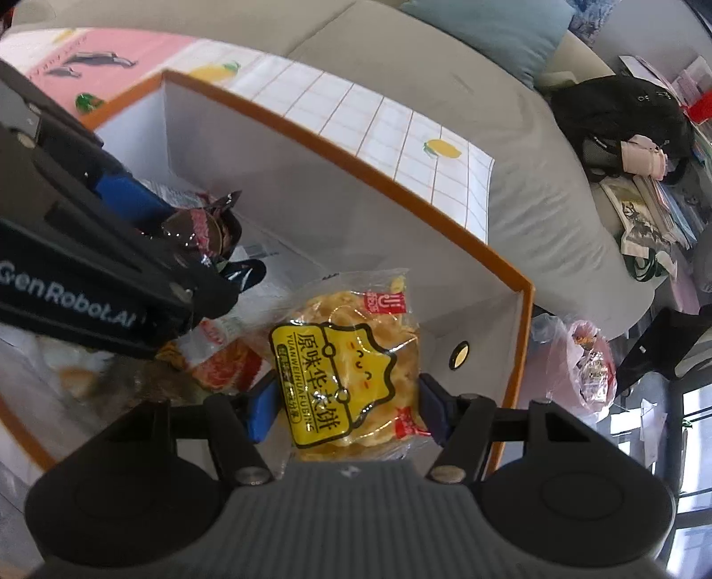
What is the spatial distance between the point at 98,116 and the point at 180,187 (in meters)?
0.12

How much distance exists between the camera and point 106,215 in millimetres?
63

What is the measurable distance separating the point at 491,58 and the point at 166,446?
3.396 ft

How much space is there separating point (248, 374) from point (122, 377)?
0.08 m

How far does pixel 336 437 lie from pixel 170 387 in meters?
0.12

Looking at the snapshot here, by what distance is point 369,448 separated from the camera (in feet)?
0.37

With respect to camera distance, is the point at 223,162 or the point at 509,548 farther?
the point at 223,162

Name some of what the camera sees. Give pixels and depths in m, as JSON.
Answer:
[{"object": "pink plastic bag", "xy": [583, 361], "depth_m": 0.595}, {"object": "yellow waffle-biscuit packet", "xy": [352, 361], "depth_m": 0.130}]

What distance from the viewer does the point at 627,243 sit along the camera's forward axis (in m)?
0.55

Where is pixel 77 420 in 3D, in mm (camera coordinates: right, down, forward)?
(-177, 78, 151)

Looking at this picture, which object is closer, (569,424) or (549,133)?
(569,424)

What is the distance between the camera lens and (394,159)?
36.7cm

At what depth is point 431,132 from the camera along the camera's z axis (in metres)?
0.42

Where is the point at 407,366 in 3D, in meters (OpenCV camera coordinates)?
(0.023, 0.027, 0.131)

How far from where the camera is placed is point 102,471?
1.88 inches

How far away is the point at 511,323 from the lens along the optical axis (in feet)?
0.61

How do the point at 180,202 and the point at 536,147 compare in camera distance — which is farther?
the point at 536,147

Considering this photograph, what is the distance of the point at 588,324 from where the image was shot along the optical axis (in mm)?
644
